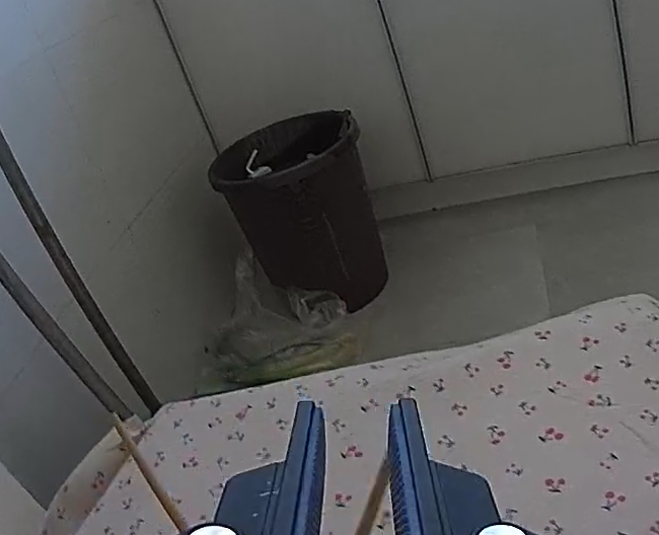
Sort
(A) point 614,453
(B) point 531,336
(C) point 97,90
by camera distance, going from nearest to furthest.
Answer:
(A) point 614,453
(B) point 531,336
(C) point 97,90

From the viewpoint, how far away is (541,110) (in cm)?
108.6

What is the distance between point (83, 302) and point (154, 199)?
1.178ft

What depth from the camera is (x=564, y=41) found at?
0.998 meters

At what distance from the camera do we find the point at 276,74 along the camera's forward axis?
1.135 metres

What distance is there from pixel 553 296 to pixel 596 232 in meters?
0.189

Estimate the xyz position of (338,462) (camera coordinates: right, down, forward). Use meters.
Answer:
(0.006, 0.151, 0.469)

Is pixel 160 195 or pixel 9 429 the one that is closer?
pixel 9 429

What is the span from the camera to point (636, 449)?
38.1 centimetres

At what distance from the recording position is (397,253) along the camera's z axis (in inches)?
47.55

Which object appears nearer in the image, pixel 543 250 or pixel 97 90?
pixel 97 90

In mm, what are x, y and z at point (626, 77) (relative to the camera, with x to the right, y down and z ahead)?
(536, -348, 1009)

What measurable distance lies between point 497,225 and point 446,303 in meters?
0.233

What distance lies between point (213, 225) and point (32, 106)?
478mm

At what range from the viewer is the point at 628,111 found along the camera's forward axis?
1.048 m

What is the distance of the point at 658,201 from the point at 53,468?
1.098 metres

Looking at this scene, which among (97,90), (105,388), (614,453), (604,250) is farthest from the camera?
(604,250)

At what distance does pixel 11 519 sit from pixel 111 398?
0.597ft

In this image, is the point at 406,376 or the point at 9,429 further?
the point at 9,429

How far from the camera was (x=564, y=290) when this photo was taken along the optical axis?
0.962m

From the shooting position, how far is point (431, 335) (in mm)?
982

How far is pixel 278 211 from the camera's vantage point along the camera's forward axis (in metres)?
0.965

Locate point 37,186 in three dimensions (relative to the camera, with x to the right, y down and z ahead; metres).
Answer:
(-0.389, -0.107, 0.762)
